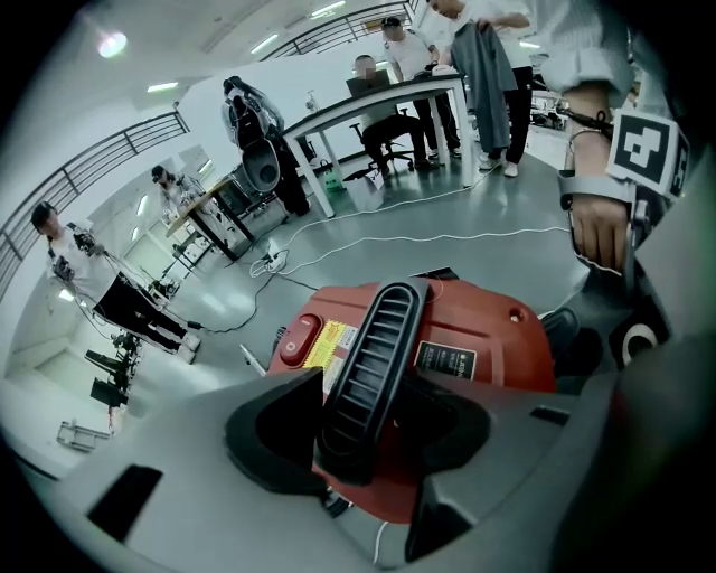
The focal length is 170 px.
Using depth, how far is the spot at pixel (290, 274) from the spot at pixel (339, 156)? Best guess: 3.50 m.
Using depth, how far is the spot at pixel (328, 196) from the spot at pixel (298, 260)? Best guess: 1.14 m.
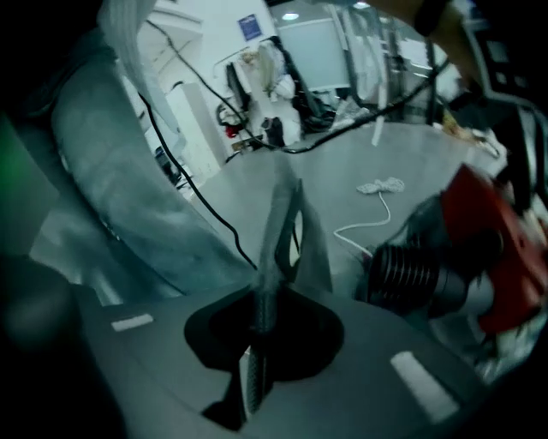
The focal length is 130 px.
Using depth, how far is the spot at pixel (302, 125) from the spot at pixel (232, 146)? Best guess: 1.47 m.
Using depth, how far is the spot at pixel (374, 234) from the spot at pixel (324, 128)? Best guess: 1.96 m.
